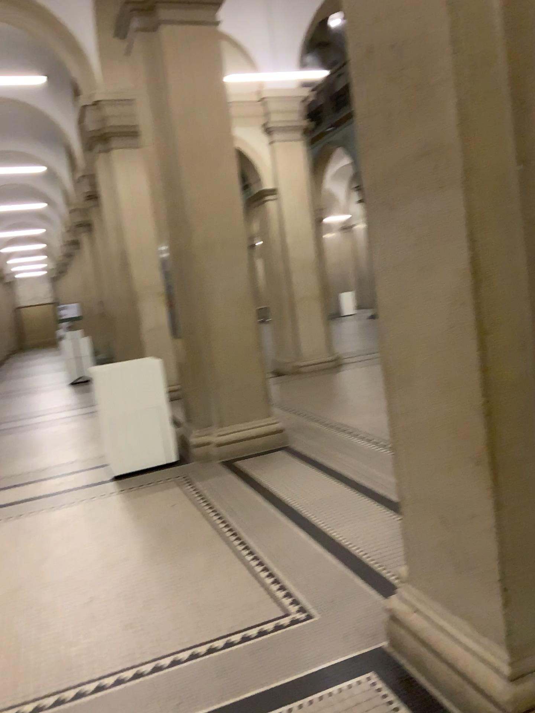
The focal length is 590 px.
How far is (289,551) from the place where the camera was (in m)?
3.39

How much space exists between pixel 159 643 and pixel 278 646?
56cm

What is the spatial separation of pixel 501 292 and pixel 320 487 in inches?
115

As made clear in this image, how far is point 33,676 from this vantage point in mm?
2531

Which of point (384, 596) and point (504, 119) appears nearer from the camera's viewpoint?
point (504, 119)

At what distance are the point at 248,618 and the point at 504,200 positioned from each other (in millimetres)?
2121

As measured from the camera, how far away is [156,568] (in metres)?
3.42

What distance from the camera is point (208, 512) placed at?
164 inches

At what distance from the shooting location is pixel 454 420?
1.90 meters

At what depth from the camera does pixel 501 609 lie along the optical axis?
1.85 m

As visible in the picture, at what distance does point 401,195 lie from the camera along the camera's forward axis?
1.95 m

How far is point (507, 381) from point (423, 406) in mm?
339

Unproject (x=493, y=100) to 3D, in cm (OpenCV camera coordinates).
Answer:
(65, -74, 172)

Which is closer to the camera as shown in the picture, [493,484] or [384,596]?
[493,484]

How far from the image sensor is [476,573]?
6.30 feet

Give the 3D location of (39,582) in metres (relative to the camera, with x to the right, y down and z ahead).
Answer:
(-1.33, 1.32, 3.43)

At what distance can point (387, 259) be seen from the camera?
2.10m

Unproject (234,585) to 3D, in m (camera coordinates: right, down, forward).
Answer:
(-0.18, 1.21, 3.10)

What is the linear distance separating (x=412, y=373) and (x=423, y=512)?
51 centimetres

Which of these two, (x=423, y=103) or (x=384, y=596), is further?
(x=384, y=596)

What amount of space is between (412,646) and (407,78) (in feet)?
6.56
